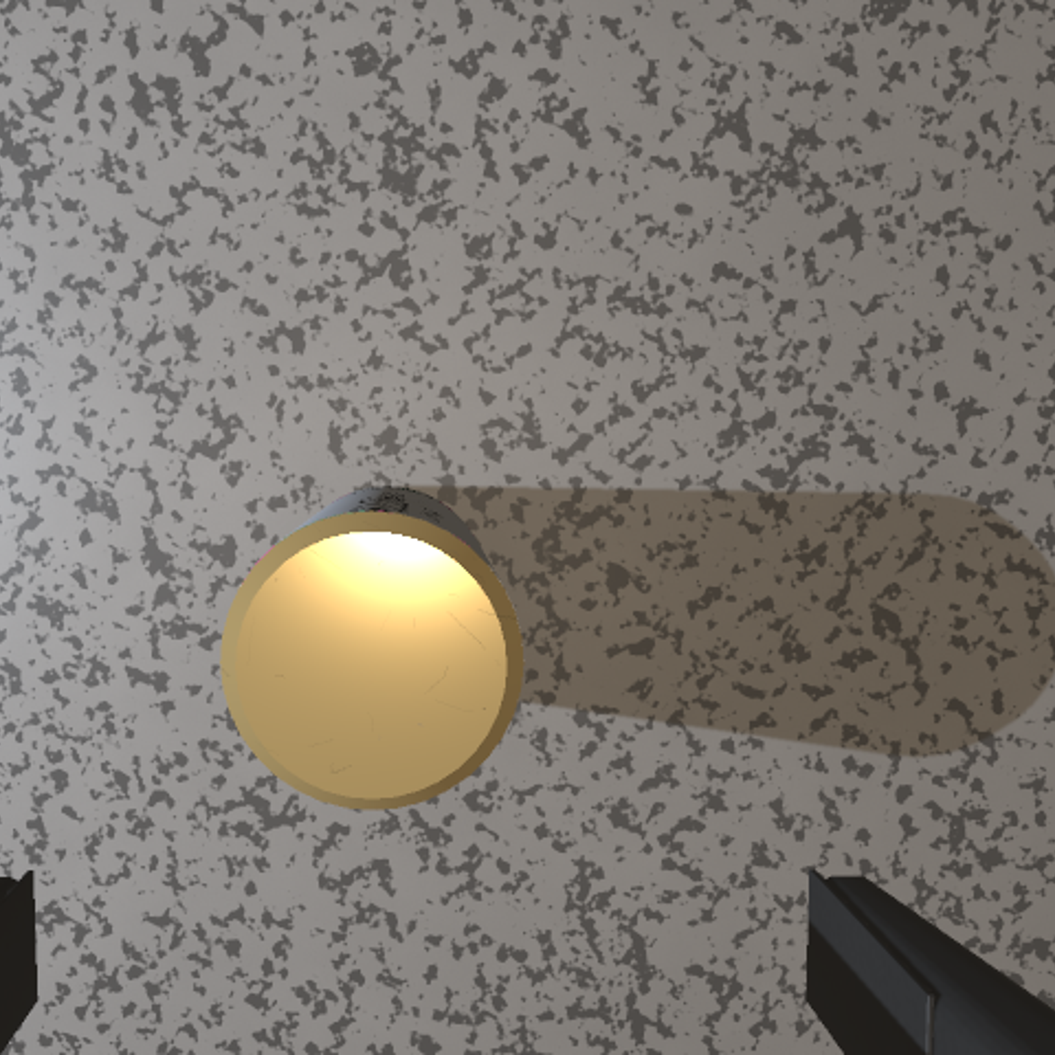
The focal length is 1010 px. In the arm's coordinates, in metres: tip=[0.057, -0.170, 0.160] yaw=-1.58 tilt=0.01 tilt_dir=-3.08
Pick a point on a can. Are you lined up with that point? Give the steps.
Can: pixel (372, 653)
Spot straight below the gripper: (418, 679)
Offset right in the image ≈ -0.010 m
Offset up in the image ≈ 0.006 m
Image right, in the arm's axes = (cos(yaw), sin(yaw)) = (cos(-1.58), sin(-1.58)) = (-0.009, -1.000)
Image up, in the arm's axes = (-sin(yaw), cos(yaw)) = (1.000, -0.009)
Move = offset right * image right + offset up * image up = -0.010 * (-0.009, -1.000) + 0.006 * (1.000, -0.009) = (0.006, 0.010) m
New position = tip + move = (0.057, -0.170) + (0.006, 0.010) = (0.063, -0.160) m
Length of the move = sqrt(0.006^2 + 0.010^2) = 0.012 m
Lined up (within 0.02 m)? 0.012 < 0.02, so yes
